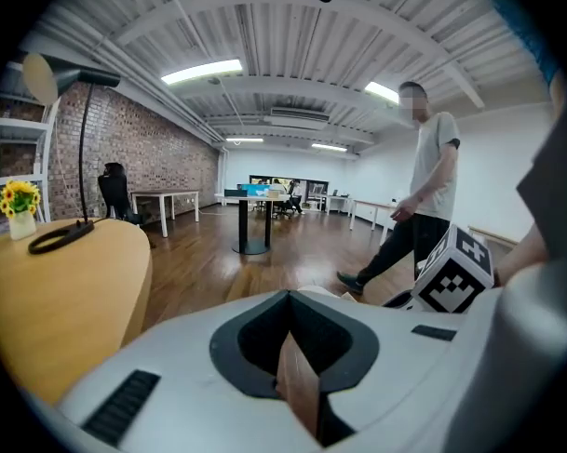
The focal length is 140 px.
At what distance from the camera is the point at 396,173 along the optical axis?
3.297m

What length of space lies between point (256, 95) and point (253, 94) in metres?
0.071

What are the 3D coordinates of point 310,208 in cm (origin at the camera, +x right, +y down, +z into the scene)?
(124.6, -81.3, 638.9)

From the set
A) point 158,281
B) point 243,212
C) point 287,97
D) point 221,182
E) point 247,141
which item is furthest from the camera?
point 221,182

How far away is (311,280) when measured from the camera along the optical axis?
140.1cm

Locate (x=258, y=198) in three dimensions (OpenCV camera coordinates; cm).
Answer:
(-26.9, -29.9, 147.6)

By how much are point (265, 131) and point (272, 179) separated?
2.038 metres

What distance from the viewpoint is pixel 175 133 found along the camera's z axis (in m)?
2.708

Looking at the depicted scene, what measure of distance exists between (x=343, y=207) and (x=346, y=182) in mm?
1205

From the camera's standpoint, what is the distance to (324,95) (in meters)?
2.028

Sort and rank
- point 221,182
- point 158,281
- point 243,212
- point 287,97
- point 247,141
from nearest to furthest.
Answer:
point 158,281, point 243,212, point 287,97, point 247,141, point 221,182

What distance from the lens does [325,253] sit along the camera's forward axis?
2058 millimetres

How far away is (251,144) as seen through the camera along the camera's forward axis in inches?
205.64

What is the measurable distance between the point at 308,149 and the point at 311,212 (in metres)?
2.702

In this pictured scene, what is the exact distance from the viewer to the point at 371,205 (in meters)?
2.671

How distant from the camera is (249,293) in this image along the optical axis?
114.8 cm

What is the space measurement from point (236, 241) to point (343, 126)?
472.4 centimetres

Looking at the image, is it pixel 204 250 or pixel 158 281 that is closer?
pixel 158 281

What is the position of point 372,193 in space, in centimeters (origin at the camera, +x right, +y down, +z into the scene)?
(314.8, -115.2, 439.2)

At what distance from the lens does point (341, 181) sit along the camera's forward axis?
610.3cm

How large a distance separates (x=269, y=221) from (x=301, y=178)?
15.328ft

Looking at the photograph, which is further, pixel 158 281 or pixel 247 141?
pixel 247 141

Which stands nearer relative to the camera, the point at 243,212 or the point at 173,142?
the point at 243,212
